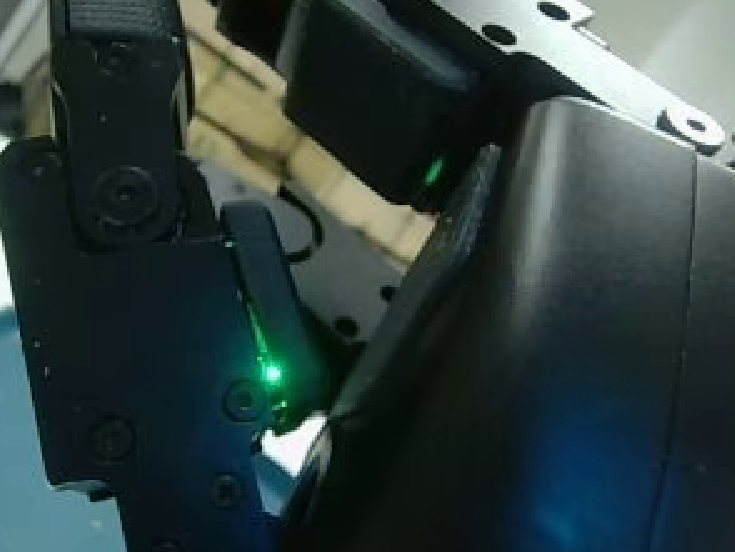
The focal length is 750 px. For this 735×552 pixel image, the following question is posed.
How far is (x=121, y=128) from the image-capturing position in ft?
0.259

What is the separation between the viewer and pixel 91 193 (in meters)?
0.077

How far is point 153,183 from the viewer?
0.260 feet

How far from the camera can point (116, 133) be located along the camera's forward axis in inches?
3.10
